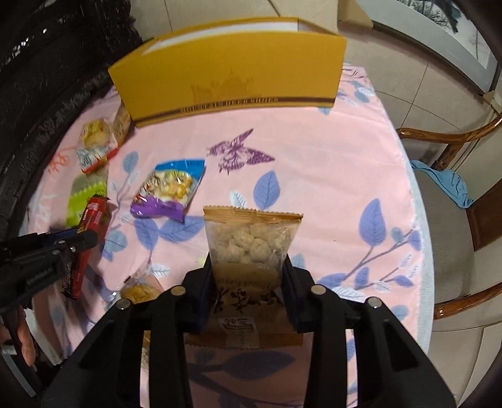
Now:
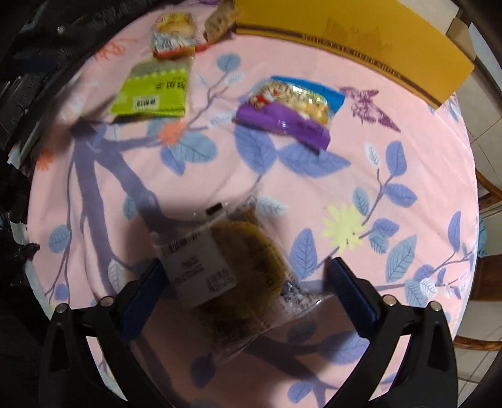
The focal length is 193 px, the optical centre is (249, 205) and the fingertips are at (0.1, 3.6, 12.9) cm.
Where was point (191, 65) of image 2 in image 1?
[107, 173]
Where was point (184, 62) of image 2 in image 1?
[102, 171]
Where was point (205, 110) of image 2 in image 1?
[118, 211]
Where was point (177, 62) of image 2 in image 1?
[98, 174]
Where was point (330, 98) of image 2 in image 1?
[193, 168]
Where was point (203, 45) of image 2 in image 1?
[114, 150]
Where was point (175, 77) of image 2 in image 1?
[96, 191]
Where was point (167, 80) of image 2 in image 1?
[92, 194]
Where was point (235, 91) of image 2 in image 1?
[133, 189]
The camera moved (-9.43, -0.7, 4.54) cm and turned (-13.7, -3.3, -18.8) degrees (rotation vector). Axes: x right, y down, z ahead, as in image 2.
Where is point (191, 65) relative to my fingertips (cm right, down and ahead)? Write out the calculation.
In image 1: (107, 173)
Lens distortion: too large to triangulate
Depth ≈ 15.6 cm
Right of the camera ≈ -6.0 cm
Down from the camera ≈ -14.6 cm
Offset = (right, down, depth) - fingertips = (-6.0, -14.6, 15.6) - (0.1, 3.6, 12.9) = (-6.1, -18.2, 2.7) cm
If I closed now, would that point be between the fingertips? no
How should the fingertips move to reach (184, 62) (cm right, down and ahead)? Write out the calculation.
In image 1: (102, 171)
Lens distortion: too large to triangulate
Depth ≈ 14.6 cm
Right of the camera ≈ -6.5 cm
Down from the camera ≈ -14.4 cm
Offset = (right, down, depth) - fingertips = (-6.5, -14.4, 14.6) - (0.1, 3.6, 12.9) = (-6.6, -18.0, 1.7) cm
If I closed now, would that point be between the fingertips? no
